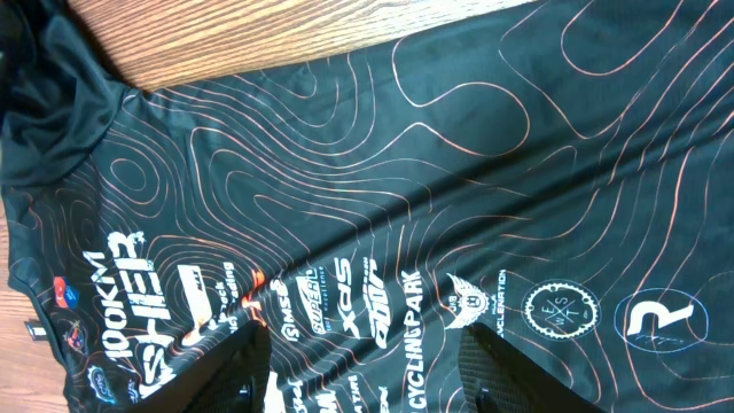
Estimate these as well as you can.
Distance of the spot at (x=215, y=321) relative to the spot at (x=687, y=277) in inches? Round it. Roughly 14 in in a straight line.
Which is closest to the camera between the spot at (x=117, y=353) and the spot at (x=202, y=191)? Should be the spot at (x=202, y=191).
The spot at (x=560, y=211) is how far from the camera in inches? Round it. Close to 9 in.
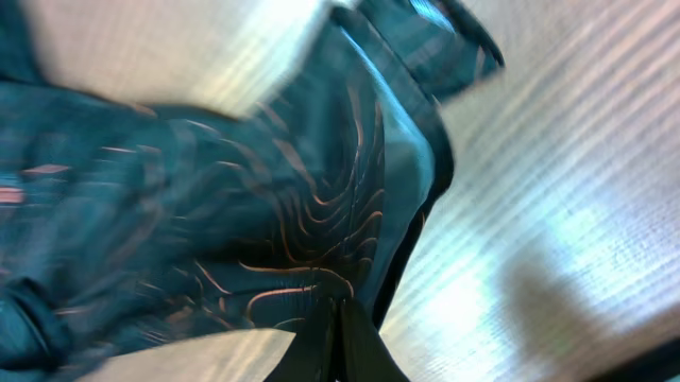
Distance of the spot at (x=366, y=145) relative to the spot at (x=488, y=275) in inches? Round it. Roughly 5 in in a straight line.
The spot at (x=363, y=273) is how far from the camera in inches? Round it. Close to 11 in.
